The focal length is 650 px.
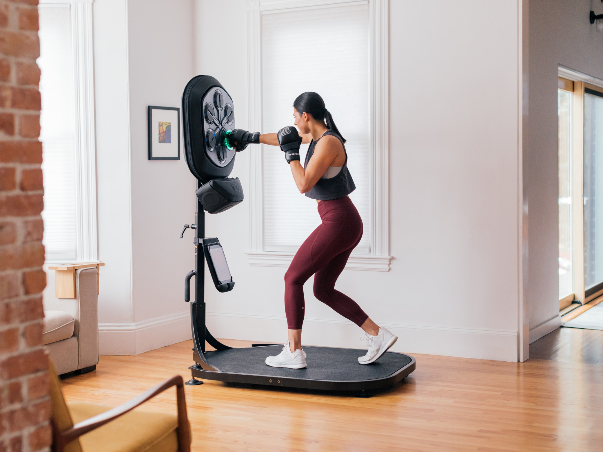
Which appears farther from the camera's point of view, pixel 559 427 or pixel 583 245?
pixel 583 245

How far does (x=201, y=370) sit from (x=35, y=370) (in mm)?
2425

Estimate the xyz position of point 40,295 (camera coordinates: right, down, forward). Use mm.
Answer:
(-646, 172, 1585)

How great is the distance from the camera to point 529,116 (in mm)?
4921

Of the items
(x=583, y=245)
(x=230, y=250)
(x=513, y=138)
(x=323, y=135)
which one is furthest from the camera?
(x=583, y=245)

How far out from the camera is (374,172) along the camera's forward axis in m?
4.75

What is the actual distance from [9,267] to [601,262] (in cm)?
705

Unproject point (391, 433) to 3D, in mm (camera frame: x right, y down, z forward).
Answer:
(421, 977, 3065)

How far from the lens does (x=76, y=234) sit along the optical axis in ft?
15.6

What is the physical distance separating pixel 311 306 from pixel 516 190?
5.61ft

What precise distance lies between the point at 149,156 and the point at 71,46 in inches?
38.5

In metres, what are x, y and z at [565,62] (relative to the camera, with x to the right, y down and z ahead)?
(2.28, -1.42, 5.71)

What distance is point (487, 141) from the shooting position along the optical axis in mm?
4475

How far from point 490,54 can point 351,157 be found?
1.20 meters

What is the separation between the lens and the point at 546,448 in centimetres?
286

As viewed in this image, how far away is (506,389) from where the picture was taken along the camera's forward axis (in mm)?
3765

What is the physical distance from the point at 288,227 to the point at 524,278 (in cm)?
176

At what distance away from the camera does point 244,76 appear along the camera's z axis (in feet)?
16.8

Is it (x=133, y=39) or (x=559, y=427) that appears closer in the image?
(x=559, y=427)

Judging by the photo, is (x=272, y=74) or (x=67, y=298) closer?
(x=67, y=298)

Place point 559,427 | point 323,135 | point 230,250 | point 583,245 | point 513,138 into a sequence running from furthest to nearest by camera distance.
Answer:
1. point 583,245
2. point 230,250
3. point 513,138
4. point 323,135
5. point 559,427

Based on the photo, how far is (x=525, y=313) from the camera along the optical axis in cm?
444

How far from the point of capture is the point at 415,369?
14.0 ft
